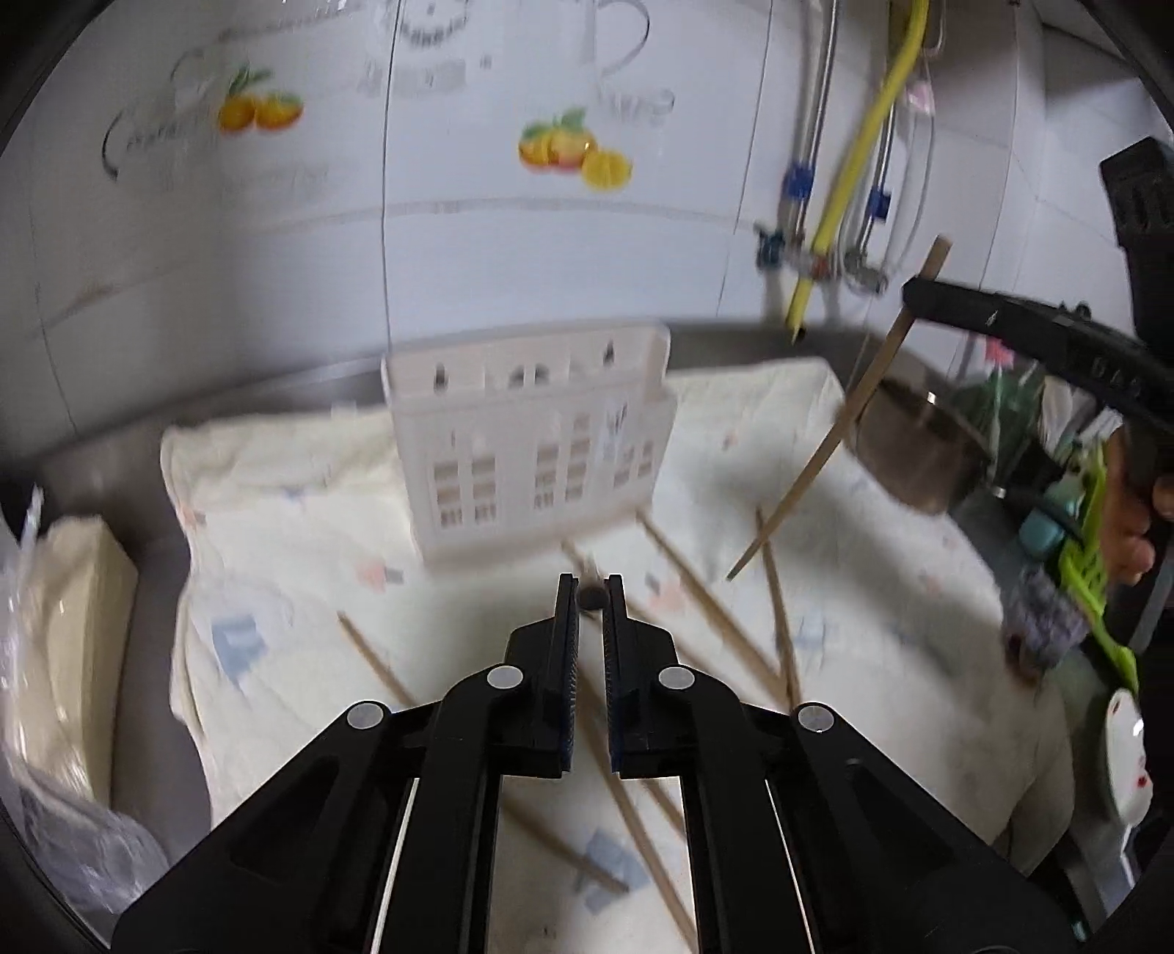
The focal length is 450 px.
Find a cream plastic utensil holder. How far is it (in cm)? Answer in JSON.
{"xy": [532, 439], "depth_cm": 25.7}
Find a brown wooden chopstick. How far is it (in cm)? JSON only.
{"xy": [511, 806], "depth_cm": 18.7}
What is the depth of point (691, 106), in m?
0.291
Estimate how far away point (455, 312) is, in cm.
33.6
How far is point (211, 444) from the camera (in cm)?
24.2
